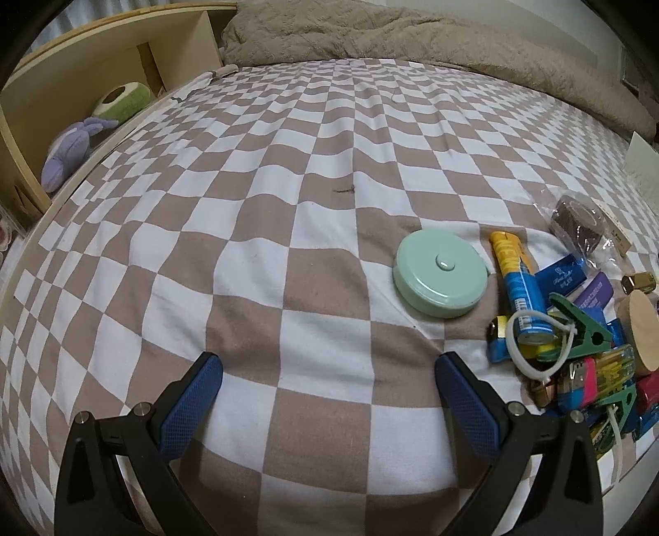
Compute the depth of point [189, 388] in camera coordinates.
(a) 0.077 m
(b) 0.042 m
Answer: (a) 0.077 m
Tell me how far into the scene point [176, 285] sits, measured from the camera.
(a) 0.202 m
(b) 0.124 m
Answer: (b) 0.124 m
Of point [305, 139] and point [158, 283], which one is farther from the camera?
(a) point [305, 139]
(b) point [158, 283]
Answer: (a) point [305, 139]
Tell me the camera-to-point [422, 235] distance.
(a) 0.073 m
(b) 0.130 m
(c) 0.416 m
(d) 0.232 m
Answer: (b) 0.130 m
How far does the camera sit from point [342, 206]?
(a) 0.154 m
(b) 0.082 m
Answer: (a) 0.154 m
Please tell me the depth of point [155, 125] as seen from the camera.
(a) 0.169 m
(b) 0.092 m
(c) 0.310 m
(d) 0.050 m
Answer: (c) 0.310 m
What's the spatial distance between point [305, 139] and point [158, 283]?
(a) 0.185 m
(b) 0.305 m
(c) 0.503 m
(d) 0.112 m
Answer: (a) 0.185 m
